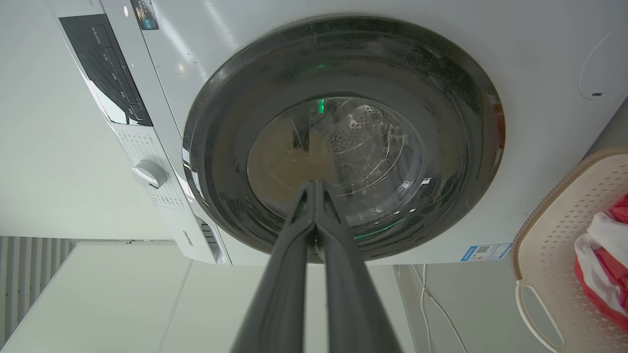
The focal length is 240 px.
- Distance of the basket @ x=554, y=235 relative to the point at x=240, y=21?
A. 60 centimeters
B. 30 centimeters
- A
- how far away is the basket @ x=554, y=235 from the camera in this shot
A. 132 centimeters
B. 74 centimeters
C. 41 centimeters
- C
- Estimate the distance between the camera and the point at x=240, y=21.
A. 29 centimeters
B. 42 centimeters
- A
- As seen in the photo, which lies farther from the camera: the point at x=562, y=59 or the point at x=478, y=209?
A. the point at x=478, y=209
B. the point at x=562, y=59
- A
- The point at x=395, y=29 and the point at x=409, y=133: which is further from the camera?
A. the point at x=409, y=133
B. the point at x=395, y=29
- A
- Which is the closer of the two, the point at x=246, y=64 or the point at x=490, y=316?
A. the point at x=490, y=316
B. the point at x=246, y=64
- B
- Compute the norm of the vector from the point at x=490, y=316 to the point at x=409, y=133.
A. 563 centimeters
B. 142 centimeters
C. 71 centimeters
D. 283 centimeters
- C
